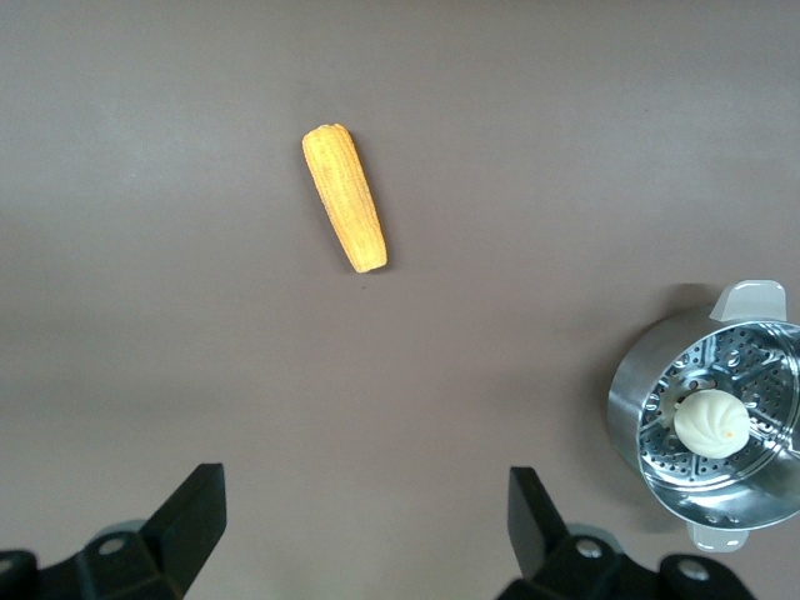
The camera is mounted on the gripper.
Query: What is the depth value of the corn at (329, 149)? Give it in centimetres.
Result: 47.9 centimetres
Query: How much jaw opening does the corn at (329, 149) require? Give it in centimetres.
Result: 4.8 centimetres
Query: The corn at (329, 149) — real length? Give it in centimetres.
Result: 15.3 centimetres
